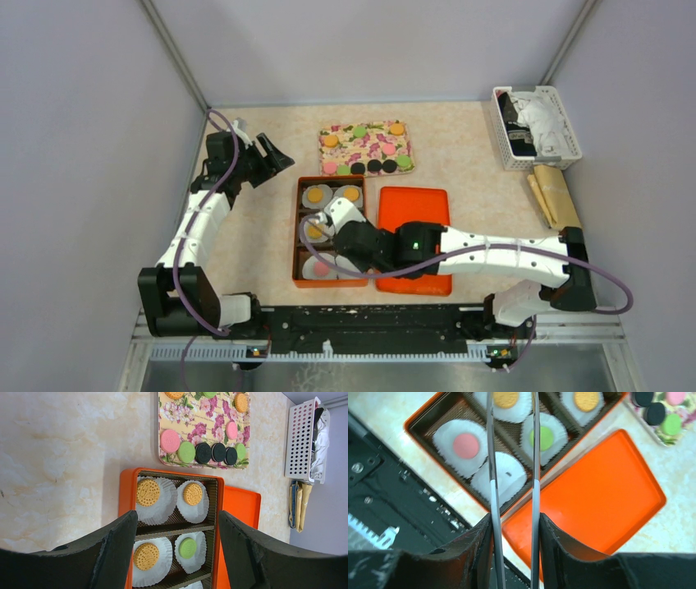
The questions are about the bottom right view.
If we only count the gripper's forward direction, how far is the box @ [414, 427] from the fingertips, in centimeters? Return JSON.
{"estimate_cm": 16.3}
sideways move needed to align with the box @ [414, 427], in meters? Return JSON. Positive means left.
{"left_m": 0.158}
